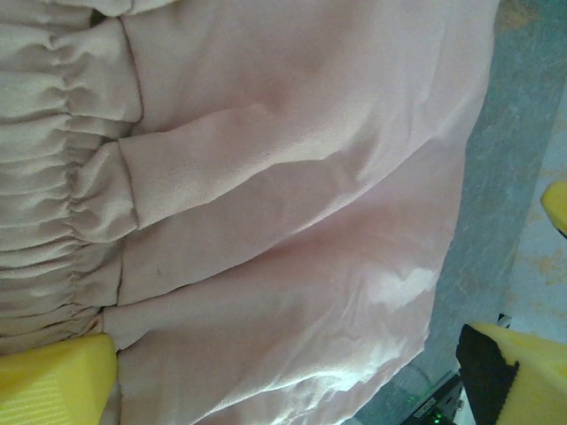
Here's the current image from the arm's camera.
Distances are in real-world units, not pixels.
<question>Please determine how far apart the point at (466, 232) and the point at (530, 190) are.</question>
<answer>Approximately 20.5 cm</answer>
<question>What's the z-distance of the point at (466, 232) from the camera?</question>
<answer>Approximately 33.2 cm</answer>
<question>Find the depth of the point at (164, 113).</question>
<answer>Approximately 8.7 cm</answer>
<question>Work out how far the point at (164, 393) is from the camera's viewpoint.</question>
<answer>Approximately 9.5 cm</answer>
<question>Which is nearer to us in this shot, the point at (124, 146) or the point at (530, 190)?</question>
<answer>The point at (124, 146)</answer>
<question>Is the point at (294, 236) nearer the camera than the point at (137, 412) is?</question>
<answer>No</answer>
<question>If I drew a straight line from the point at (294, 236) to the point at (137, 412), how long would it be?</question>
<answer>Approximately 6.9 cm</answer>
